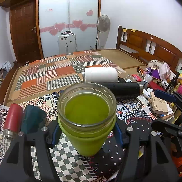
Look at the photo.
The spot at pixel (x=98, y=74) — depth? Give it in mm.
309
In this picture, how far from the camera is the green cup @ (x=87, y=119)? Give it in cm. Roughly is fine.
12
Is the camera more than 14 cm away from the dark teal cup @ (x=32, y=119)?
Yep.
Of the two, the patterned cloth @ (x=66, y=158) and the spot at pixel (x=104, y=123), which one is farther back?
patterned cloth @ (x=66, y=158)
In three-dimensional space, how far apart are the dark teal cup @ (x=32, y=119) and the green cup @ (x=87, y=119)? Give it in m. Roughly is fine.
0.16
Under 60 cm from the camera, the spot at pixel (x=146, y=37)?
Nope.
